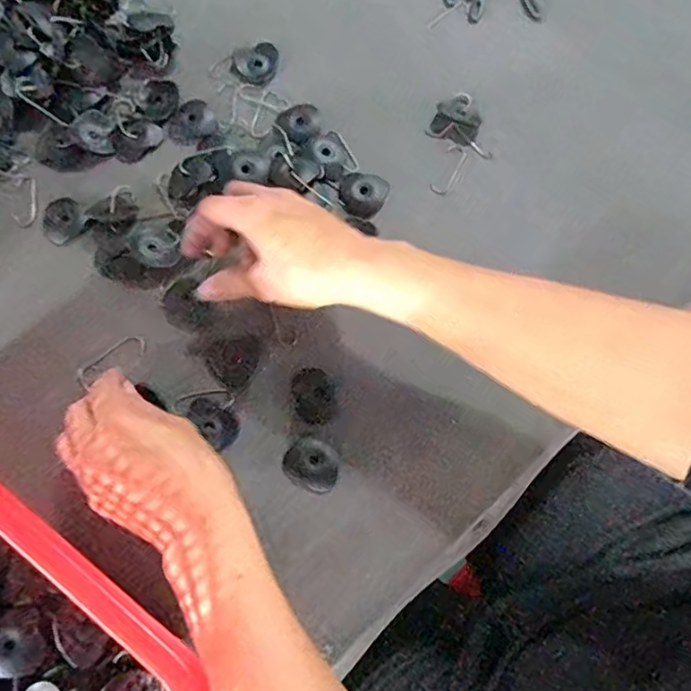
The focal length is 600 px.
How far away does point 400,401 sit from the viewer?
16.16 inches

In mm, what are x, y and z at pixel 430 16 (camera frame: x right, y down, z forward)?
(71, -277, 508)

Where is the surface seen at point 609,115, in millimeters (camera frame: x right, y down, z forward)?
(211, -185, 483)

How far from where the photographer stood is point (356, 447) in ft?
1.31

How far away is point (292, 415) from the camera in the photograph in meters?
0.40

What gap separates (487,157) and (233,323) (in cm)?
23.4

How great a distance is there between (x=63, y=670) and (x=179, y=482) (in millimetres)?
125

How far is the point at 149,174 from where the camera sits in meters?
0.46

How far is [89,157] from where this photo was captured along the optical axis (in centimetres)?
45.4

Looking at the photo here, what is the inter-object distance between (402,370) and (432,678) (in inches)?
8.06

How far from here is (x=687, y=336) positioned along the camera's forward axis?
0.949 feet

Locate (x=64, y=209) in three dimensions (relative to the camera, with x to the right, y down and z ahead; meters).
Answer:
(-0.206, -0.100, 0.442)

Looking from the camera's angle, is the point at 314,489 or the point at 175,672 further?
the point at 314,489

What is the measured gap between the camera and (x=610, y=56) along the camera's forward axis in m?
0.50

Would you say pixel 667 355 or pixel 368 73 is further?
pixel 368 73

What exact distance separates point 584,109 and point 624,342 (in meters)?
0.27

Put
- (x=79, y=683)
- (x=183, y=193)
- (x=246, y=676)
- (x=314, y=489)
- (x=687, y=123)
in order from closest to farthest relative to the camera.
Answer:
(x=246, y=676) → (x=79, y=683) → (x=314, y=489) → (x=183, y=193) → (x=687, y=123)

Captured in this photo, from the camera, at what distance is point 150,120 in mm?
467

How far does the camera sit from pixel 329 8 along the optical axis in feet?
1.66

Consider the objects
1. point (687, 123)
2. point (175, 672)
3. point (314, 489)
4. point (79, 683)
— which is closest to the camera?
point (175, 672)

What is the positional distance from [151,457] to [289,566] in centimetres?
11.8

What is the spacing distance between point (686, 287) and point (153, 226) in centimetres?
39.7

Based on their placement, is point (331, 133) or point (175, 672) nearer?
point (175, 672)
